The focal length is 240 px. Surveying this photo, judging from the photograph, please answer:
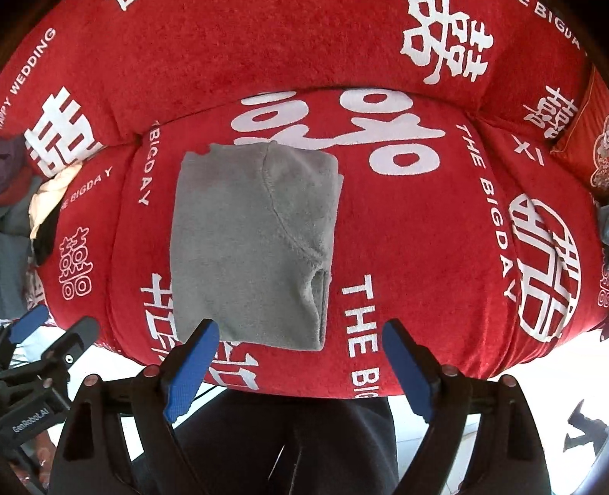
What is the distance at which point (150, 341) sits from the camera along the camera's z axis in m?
0.330

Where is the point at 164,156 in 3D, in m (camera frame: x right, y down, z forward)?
(-0.270, -0.180, 0.377)

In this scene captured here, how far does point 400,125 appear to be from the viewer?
0.329m

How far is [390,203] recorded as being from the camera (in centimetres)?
30.3

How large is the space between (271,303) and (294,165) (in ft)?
0.535

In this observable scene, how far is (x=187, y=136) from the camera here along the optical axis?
0.375 meters

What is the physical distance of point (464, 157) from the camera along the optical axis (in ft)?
1.018

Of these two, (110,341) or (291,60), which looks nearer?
(291,60)

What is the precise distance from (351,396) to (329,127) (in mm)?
416

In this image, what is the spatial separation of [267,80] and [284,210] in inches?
9.51

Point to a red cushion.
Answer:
[590, 143]

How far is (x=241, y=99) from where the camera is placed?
37.2 centimetres

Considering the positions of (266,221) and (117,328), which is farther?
(117,328)

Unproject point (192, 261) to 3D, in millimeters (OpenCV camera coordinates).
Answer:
(-136, 17, 266)

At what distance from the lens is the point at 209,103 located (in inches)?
13.96

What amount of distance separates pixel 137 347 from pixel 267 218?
14.37 inches

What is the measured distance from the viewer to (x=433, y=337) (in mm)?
268
